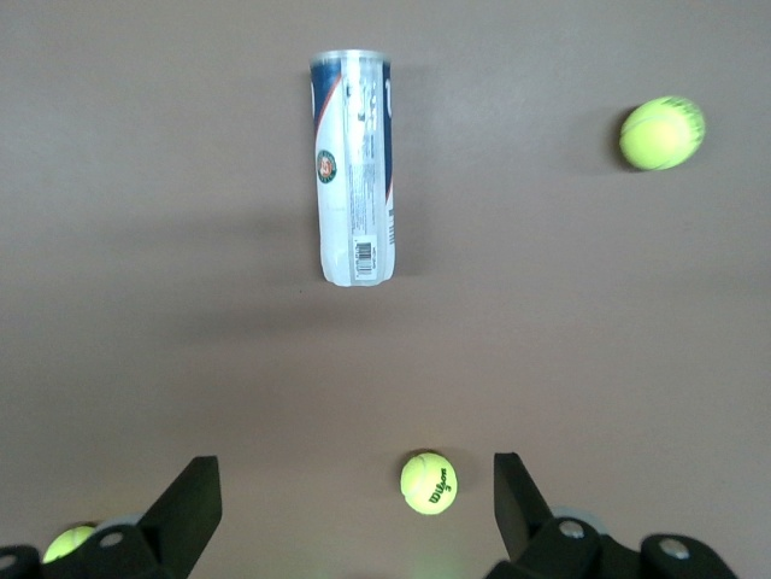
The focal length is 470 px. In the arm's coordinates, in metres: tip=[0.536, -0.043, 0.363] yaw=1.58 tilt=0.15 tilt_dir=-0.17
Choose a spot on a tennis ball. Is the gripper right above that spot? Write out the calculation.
Tennis ball: at (663, 132)
Spot straight below the gripper: (382, 268)
Error right in the image ≈ 0.260 m
Error up in the image ≈ 0.128 m
Image right, in the arm's axes = (cos(yaw), sin(yaw)) = (cos(1.58), sin(1.58)) = (-0.009, 1.000)
Image up, in the arm's axes = (-sin(yaw), cos(yaw)) = (-1.000, -0.009)
Move = error right × image right + error up × image up = 0.260 × (-0.009, 1.000) + 0.128 × (-1.000, -0.009) = (-0.130, 0.259) m
New position = tip + move = (0.536, -0.043) + (-0.130, 0.259) = (0.406, 0.216) m
Distance to move = √((-0.130)² + 0.259²) = 0.290 m
Lined up (within 0.02 m)? 0.290 ≥ 0.02, so no
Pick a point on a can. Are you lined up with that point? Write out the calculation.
Can: at (349, 79)
Spot straight below the gripper: (382, 268)
Error right in the image ≈ -0.025 m
Error up in the image ≈ 0.174 m
Image right, in the arm's axes = (cos(yaw), sin(yaw)) = (cos(1.58), sin(1.58)) = (-0.009, 1.000)
Image up, in the arm's axes = (-sin(yaw), cos(yaw)) = (-1.000, -0.009)
Move = error right × image right + error up × image up = -0.025 × (-0.009, 1.000) + 0.174 × (-1.000, -0.009) = (-0.174, -0.027) m
New position = tip + move = (0.536, -0.043) + (-0.174, -0.027) = (0.362, -0.070) m
Distance to move = √((-0.174)² + (-0.027)²) = 0.176 m
Lined up (within 0.02 m)? 0.176 ≥ 0.02, so no
